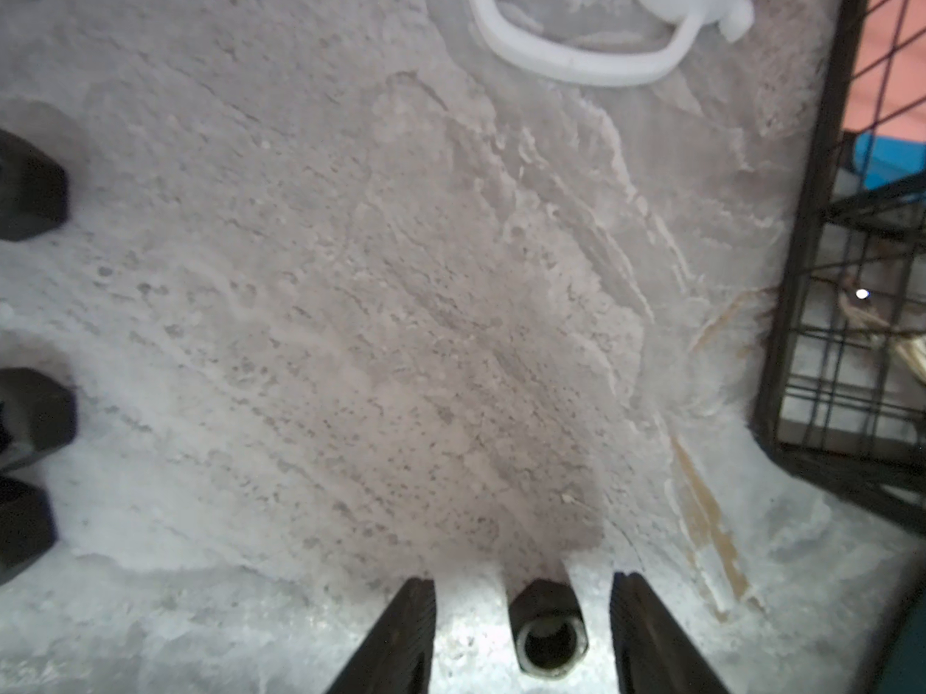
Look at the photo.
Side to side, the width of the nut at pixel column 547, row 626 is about 1.7 cm.
